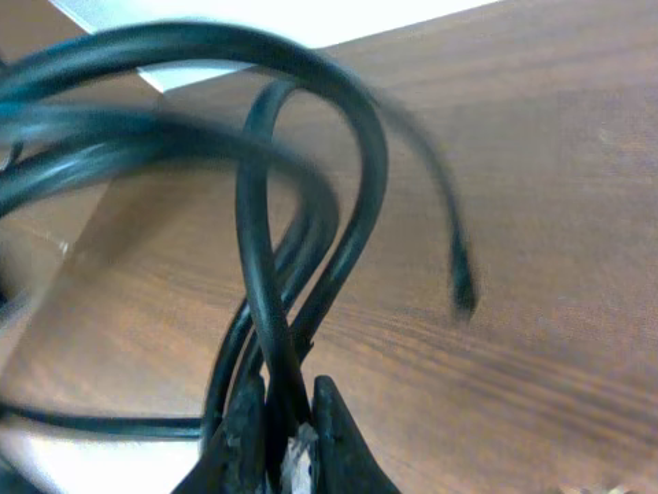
Tell me whether the point at <450, 287> is closer to the camera than the point at <409, 76>. Yes.
Distance of the point at <161, 229> from the lens, in inches? Digits only. 28.0
Say the depth of the point at <379, 395>. (Unit: inches) Digits only. 14.7
